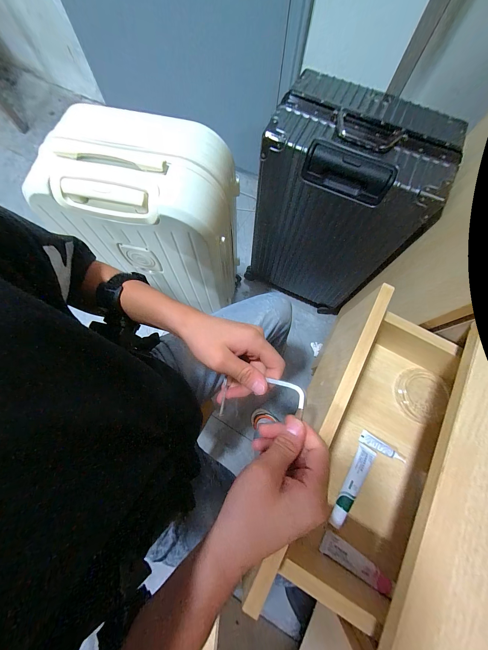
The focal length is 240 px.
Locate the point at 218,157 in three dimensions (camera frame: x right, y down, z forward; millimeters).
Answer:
(-55, -356, 507)

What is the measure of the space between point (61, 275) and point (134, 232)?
316 millimetres

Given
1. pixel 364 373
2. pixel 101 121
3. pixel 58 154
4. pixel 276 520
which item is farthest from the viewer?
pixel 101 121

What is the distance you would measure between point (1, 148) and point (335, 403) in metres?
1.94

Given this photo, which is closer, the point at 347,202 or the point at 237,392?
the point at 237,392

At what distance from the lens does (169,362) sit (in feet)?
1.61

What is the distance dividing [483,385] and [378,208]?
0.44m

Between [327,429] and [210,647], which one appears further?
[210,647]

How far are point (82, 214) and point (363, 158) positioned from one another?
596 millimetres

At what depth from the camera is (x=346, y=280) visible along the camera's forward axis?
0.84 metres

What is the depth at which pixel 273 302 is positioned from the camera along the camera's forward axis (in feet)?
1.89

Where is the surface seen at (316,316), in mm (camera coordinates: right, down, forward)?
(325, -40, 1078)

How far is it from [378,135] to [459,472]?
2.062 feet

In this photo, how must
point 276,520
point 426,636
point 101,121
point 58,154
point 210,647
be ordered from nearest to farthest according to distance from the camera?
point 276,520 < point 426,636 < point 58,154 < point 101,121 < point 210,647

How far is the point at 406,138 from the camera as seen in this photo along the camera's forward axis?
20.49 inches

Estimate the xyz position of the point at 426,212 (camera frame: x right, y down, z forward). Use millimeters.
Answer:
(395, -243, 517)

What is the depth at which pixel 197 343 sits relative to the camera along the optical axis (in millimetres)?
258

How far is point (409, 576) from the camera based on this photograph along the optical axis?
221 mm

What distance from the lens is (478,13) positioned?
22.92 inches

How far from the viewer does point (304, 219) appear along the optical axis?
0.69 metres

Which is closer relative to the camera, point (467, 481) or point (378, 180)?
point (467, 481)

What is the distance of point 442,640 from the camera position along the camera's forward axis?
0.675 feet

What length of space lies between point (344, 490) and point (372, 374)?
184 millimetres
